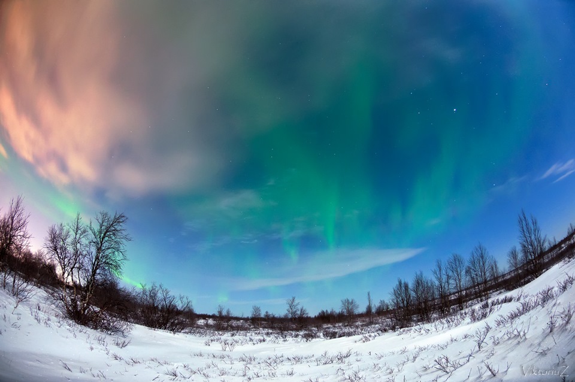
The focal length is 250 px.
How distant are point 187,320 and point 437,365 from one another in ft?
284

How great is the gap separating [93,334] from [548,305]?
88.3 ft

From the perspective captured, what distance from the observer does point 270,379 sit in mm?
9062

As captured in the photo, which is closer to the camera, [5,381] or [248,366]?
[5,381]

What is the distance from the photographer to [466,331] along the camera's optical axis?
9.62 m

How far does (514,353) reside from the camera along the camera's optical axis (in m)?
4.85

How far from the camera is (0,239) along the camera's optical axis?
2012 centimetres

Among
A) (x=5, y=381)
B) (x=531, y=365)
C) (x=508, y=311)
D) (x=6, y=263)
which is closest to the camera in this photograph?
(x=531, y=365)

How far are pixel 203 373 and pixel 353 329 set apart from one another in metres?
55.2

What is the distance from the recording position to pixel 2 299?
14891 millimetres

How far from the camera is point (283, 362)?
44.8 feet

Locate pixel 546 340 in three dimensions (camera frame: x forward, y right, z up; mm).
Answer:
(4555, 4789, -2773)

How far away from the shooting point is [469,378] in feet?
16.1

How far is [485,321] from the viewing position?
9.11m

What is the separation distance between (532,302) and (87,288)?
33.9m

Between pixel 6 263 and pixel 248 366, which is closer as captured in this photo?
pixel 248 366

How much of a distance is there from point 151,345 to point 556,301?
26311 millimetres

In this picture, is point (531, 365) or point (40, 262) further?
point (40, 262)

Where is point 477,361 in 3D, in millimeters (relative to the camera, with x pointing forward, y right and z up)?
(5512, 4241, -3812)

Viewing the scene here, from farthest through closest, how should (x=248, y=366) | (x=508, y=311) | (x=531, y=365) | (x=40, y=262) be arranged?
(x=40, y=262) > (x=248, y=366) > (x=508, y=311) > (x=531, y=365)

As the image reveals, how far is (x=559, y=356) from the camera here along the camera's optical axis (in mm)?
3912

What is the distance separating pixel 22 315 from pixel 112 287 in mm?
13199

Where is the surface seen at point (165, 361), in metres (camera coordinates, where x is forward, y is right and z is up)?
(14.39, -7.12, -9.95)
